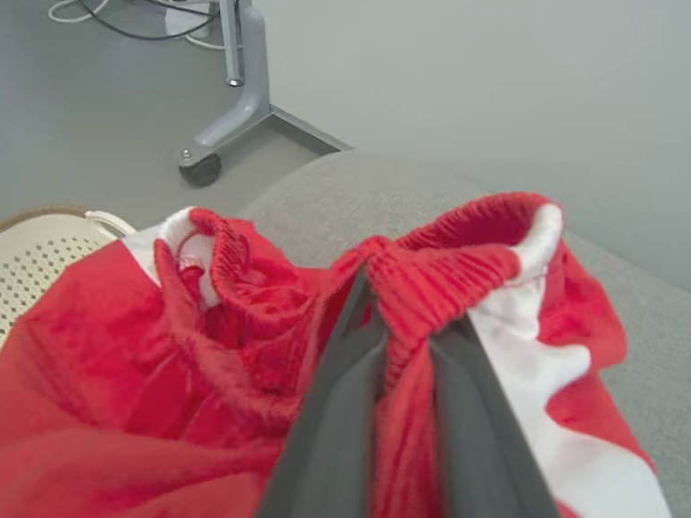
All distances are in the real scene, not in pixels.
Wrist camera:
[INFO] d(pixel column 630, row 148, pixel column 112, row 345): 21.6 inches
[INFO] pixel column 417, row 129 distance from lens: 26.2 inches
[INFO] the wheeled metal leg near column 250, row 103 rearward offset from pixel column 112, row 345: 23.4 inches
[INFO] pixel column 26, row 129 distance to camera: 35.3 inches
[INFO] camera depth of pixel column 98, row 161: 33.7 inches
